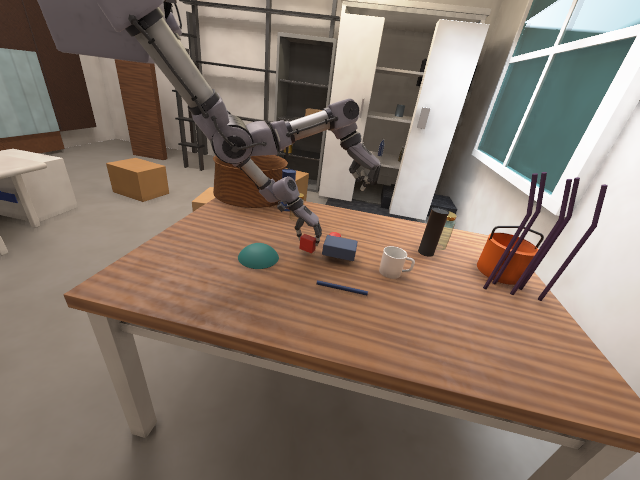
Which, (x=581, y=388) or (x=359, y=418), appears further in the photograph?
(x=359, y=418)

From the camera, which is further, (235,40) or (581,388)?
(235,40)

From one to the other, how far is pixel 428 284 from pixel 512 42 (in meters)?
3.331

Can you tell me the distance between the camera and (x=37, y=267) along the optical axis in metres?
2.053

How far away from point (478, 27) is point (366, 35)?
3.380 ft

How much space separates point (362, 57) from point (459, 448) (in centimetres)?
335.6

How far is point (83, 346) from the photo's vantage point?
5.084ft

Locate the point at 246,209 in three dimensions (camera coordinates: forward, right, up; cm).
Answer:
(148.1, -38.2, 15.8)

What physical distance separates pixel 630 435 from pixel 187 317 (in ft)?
3.675

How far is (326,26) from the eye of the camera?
13.103ft

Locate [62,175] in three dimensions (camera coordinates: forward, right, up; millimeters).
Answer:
(2690, -2429, 608)

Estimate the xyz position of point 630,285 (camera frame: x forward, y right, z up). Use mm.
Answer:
(1242, 1352, -198)

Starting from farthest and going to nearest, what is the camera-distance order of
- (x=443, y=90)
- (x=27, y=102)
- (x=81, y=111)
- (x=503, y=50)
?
(x=81, y=111) → (x=27, y=102) → (x=503, y=50) → (x=443, y=90)

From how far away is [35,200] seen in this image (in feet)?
8.230

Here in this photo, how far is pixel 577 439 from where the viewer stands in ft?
2.542

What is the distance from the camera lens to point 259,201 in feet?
4.908

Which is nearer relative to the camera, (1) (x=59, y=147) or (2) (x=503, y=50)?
(2) (x=503, y=50)

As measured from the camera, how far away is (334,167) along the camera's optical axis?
11.809ft

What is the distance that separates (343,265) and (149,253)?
0.725m

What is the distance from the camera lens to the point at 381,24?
2853mm

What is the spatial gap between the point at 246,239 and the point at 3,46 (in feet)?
15.614

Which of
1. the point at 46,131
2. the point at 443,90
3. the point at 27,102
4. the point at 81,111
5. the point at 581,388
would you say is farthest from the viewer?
the point at 81,111

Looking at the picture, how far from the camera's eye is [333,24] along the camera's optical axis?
378.8 cm
